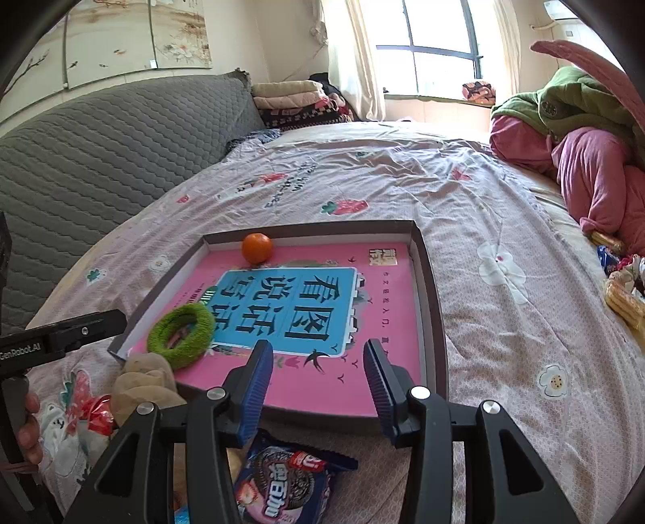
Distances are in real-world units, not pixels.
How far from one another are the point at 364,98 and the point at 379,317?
249.8cm

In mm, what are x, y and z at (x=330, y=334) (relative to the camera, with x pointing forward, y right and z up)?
(200, 9, -43)

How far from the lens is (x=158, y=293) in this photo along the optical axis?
0.856 ft

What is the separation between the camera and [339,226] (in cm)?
29.7

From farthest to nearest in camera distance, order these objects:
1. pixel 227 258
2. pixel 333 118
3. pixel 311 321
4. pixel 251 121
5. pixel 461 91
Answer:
1. pixel 461 91
2. pixel 333 118
3. pixel 251 121
4. pixel 227 258
5. pixel 311 321

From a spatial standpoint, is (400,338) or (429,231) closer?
(400,338)

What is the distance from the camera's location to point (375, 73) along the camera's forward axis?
1.711m

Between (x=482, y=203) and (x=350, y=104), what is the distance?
2.244 metres

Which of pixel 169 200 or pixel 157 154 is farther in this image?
pixel 157 154

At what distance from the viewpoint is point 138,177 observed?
665 mm

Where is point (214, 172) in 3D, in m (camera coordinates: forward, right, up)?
(0.701, -0.345, 0.359)

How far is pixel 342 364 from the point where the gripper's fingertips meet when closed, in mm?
54

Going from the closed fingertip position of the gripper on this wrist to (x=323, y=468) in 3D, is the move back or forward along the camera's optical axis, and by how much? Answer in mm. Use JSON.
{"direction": "back", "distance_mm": 29}

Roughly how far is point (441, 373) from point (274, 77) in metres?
2.929

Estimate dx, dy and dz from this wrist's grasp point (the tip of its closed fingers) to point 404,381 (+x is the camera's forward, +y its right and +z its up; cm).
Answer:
(-4.6, 3.0, 0.0)

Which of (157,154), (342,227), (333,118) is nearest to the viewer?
(342,227)

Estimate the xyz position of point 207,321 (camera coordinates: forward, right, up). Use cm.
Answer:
(21.1, -10.4, -3.7)

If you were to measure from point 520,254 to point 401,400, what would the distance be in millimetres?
291

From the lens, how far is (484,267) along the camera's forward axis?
231mm

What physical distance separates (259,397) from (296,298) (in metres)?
0.156

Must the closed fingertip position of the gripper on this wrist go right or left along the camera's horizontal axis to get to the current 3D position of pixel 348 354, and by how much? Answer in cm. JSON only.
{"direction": "right", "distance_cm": 2.0}

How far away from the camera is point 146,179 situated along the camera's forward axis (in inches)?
27.62

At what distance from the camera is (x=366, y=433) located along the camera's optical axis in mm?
132

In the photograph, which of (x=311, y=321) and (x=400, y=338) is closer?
(x=400, y=338)

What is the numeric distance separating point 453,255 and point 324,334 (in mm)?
177

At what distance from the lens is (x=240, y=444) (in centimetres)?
6.3

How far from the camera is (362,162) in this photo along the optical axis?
1.820ft
